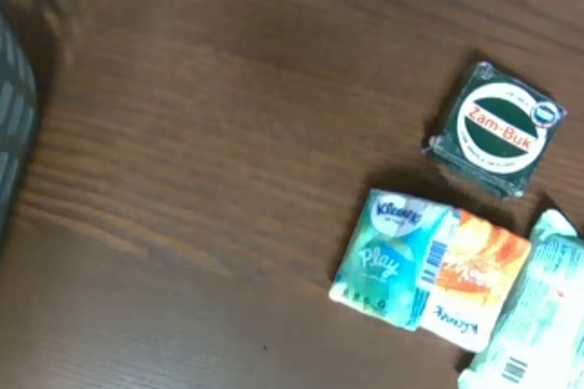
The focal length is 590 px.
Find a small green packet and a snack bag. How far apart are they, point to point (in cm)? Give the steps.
Small green packet: pixel (503, 118), depth ≈ 35.8 cm
Snack bag: pixel (489, 252), depth ≈ 35.1 cm
Gap in the image plane ≈ 8.3 cm
Depth gap = 35.8 - 35.1 = 0.7 cm
Distance = √(gap in the image plane² + depth gap²) = √(8.3² + 0.7²) = 8.3 cm
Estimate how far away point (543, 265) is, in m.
0.354
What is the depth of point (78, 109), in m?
0.388
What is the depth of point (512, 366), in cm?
35.1
